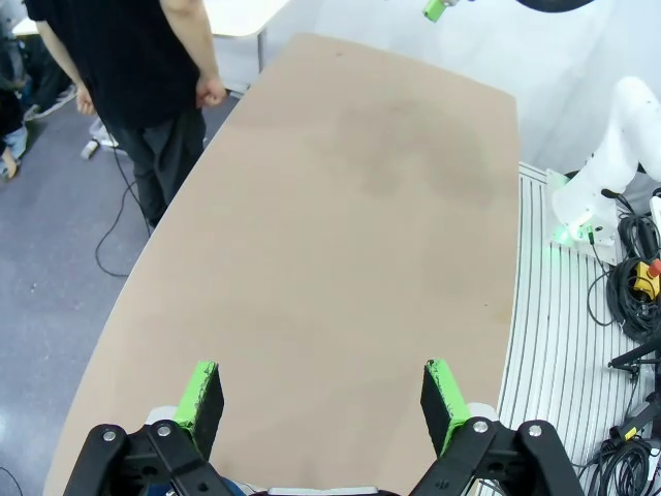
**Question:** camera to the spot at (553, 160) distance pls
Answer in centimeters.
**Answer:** That's 151.7 cm.

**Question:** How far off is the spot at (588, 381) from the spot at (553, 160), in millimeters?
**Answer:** ~1251 mm

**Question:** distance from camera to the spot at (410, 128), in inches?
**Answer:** 28.2 in or so.

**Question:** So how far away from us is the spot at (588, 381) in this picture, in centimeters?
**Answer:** I'd estimate 64.4 cm.

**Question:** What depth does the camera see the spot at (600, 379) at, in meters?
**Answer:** Looks like 0.648 m.

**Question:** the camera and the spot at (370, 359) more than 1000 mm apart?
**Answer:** No.

